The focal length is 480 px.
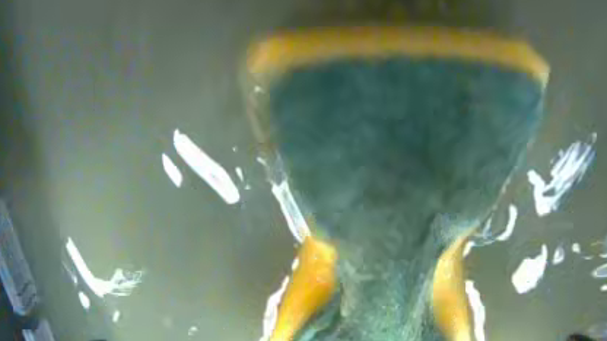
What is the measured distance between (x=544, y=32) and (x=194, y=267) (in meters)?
0.106

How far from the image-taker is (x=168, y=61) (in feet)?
0.371

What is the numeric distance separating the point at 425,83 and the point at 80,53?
0.082 metres

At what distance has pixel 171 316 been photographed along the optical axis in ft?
0.475

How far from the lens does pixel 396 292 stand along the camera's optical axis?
0.315 feet

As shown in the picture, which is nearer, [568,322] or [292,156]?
[292,156]

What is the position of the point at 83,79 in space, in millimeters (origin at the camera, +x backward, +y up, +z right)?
(-119, 22, -52)

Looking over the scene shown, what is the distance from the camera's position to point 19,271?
0.145 meters

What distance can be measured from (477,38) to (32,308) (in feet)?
0.485

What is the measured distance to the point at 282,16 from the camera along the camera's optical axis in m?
0.104

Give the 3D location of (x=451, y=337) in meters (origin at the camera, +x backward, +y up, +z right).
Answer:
(-0.102, -0.037, 0.033)

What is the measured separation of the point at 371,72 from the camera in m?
0.079

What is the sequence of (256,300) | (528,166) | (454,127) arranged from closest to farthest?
(454,127) → (528,166) → (256,300)

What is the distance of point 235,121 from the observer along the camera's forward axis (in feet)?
0.380

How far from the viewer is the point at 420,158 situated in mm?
83

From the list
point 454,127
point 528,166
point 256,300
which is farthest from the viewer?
point 256,300

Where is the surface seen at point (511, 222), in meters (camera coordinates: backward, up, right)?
(-0.113, -0.013, 0.051)

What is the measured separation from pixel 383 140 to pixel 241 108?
4.4cm

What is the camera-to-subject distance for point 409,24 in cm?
10.0

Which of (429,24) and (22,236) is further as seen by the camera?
(22,236)

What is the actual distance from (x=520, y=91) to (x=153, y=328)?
125 millimetres

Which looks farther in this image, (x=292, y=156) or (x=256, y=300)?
(x=256, y=300)

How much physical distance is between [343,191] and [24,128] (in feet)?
0.291
